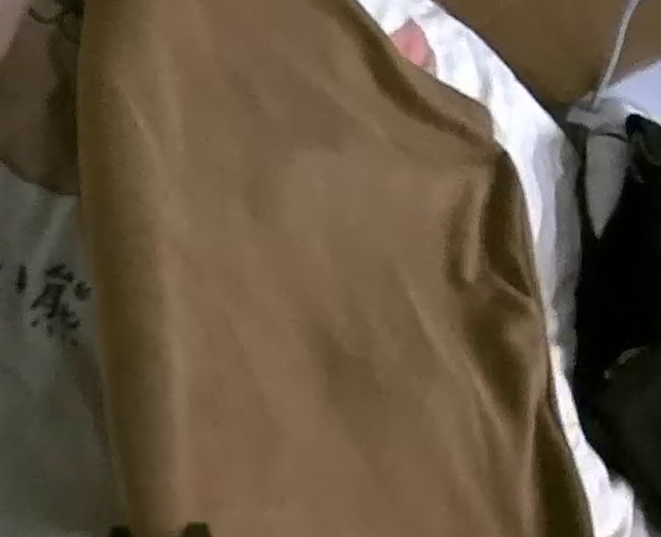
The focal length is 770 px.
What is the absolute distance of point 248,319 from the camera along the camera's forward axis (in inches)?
10.10

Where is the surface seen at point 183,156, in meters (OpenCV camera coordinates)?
(-0.049, -0.039, 0.258)

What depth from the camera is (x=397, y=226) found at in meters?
0.34

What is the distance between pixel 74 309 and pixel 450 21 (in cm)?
40.3

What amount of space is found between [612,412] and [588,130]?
269 mm

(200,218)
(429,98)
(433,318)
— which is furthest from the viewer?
(429,98)

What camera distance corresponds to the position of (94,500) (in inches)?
9.15

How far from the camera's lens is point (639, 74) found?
24.87 inches

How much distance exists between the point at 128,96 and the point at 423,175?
18.5 centimetres

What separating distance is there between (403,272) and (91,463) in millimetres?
158

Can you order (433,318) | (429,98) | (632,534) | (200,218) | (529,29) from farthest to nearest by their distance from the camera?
(529,29) → (632,534) → (429,98) → (433,318) → (200,218)

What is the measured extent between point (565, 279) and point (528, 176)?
78 millimetres

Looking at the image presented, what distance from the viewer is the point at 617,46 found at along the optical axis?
60.0 centimetres

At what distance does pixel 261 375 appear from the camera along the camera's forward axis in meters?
0.25

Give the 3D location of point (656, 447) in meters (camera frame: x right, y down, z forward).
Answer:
(0.230, 0.113, 0.487)

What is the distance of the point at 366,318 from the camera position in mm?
301

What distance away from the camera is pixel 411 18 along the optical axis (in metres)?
0.51

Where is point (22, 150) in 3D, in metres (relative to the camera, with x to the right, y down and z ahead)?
(-0.107, -0.044, 0.255)

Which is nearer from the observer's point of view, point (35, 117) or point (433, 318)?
point (35, 117)

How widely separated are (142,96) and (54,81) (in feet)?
0.20

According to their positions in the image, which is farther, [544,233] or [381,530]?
[544,233]

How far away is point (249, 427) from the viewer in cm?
23.9

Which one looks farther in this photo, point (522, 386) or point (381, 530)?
point (522, 386)
